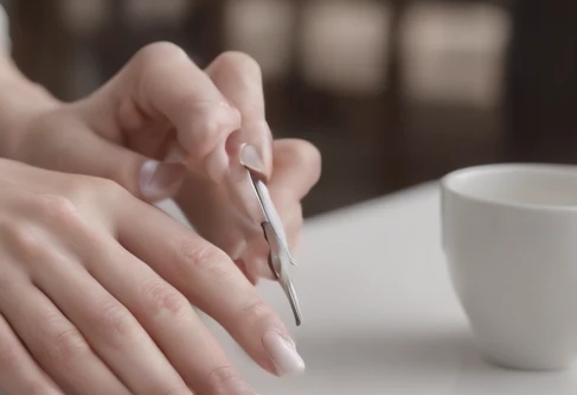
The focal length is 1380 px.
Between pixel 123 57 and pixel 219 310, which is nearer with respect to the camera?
pixel 219 310

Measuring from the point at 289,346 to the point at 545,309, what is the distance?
0.39ft

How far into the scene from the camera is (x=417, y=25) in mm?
1986

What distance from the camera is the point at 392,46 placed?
2011 mm

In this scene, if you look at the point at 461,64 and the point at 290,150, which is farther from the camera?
the point at 461,64

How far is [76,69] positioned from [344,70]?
46cm

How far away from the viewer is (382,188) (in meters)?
2.10

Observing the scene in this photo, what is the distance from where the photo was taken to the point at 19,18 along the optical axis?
2.27m

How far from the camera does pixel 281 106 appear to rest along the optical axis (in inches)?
86.6

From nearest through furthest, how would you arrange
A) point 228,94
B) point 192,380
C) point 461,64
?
point 192,380 → point 228,94 → point 461,64

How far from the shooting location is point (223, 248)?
2.30 ft

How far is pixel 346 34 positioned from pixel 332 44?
1.0 inches

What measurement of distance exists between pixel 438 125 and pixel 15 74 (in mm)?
1211

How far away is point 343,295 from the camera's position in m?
0.72

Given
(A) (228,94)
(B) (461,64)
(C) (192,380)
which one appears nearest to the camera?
(C) (192,380)

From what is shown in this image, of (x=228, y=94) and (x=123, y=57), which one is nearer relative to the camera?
(x=228, y=94)

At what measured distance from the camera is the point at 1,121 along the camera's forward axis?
80cm

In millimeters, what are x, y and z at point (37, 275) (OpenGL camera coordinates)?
(-104, -32, -565)

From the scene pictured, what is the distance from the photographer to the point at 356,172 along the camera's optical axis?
2.16 metres

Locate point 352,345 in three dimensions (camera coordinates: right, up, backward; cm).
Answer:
(3, -7, -65)

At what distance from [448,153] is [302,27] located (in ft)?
0.93

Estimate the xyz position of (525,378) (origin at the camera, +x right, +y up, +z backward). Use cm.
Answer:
(10, -8, -62)

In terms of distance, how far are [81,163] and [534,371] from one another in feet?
0.83
